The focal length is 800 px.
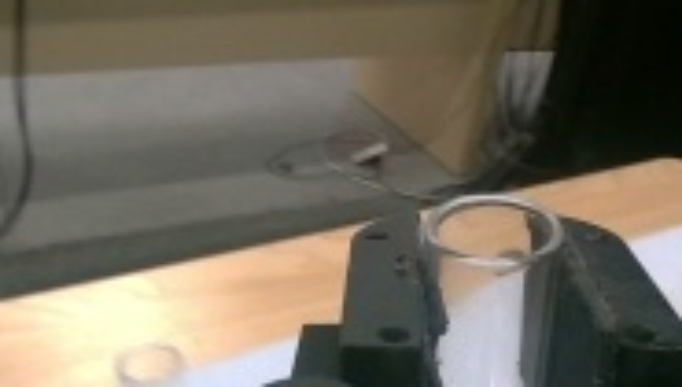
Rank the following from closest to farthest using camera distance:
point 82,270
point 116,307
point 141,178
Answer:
point 116,307
point 82,270
point 141,178

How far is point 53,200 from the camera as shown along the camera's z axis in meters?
1.74

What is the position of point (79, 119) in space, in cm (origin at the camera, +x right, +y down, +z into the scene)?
(-65.1, -18.0, 208.3)

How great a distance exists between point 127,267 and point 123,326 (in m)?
1.20

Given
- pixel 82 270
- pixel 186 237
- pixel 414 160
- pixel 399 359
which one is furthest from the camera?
pixel 414 160

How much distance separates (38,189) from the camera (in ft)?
5.81

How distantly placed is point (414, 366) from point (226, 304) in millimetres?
354

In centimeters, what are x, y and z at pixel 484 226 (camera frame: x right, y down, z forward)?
(1.9, 0.4, 10.5)

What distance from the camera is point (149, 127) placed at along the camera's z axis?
6.848 ft

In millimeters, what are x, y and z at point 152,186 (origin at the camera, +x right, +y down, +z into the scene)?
(-416, -13, 1834)

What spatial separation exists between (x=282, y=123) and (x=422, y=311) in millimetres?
2135

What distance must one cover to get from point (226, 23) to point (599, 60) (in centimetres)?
70.4

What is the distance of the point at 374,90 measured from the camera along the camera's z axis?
7.559 feet

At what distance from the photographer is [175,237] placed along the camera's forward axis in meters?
1.67

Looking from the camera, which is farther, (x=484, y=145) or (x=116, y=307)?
(x=484, y=145)

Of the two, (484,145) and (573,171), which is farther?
(484,145)

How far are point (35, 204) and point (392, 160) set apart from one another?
2.791ft

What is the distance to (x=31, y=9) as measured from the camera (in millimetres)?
1407

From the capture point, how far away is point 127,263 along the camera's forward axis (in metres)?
1.57

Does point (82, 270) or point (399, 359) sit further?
point (82, 270)

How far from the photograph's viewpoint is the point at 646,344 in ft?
0.24

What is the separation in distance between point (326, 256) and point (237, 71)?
206.5 cm

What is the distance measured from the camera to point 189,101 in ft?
7.42
